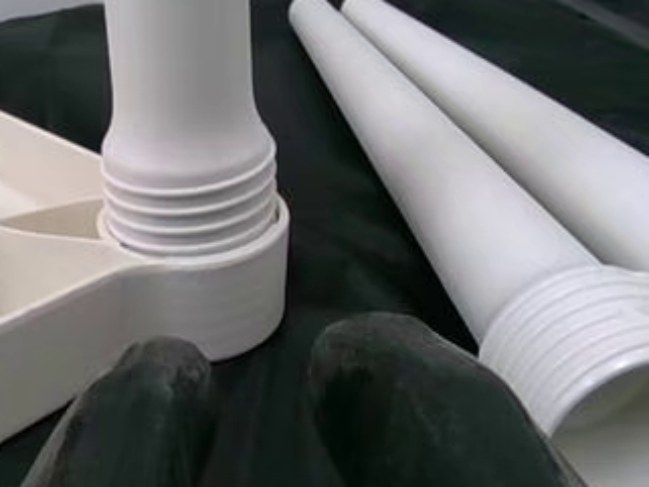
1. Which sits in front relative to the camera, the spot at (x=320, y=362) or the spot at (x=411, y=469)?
The spot at (x=411, y=469)
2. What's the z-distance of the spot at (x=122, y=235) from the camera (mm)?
Around 204 mm
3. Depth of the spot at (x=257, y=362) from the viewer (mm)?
Around 219 mm
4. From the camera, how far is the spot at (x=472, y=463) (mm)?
Around 67 mm
